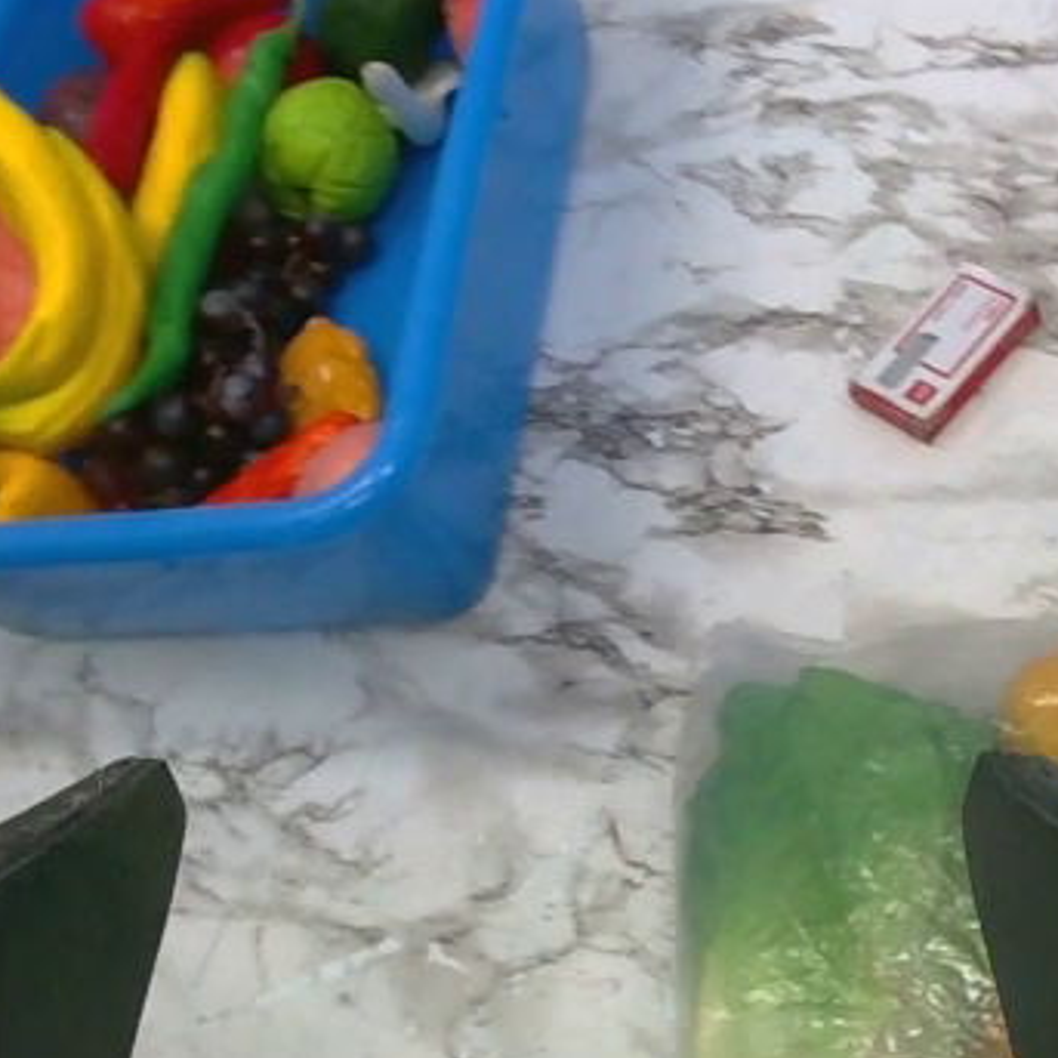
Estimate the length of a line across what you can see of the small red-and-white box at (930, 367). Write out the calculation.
Actual size ≈ 7.4 cm
Endpoints: (883, 417), (1013, 282)
Apparent size = √((1013 - 883)² + (417 - 282)²) = 187 px
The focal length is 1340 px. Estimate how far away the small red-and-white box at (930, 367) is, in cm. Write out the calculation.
Depth = focal length · actual size / apparent size = 1340 · 7.4 / 187 = 53.0 cm
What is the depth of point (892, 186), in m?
0.573
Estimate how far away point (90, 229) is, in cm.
54.8
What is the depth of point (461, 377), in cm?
49.8
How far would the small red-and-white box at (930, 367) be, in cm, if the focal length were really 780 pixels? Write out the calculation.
Depth = focal length · actual size / apparent size = 780 · 7.4 / 187 = 30.9 cm
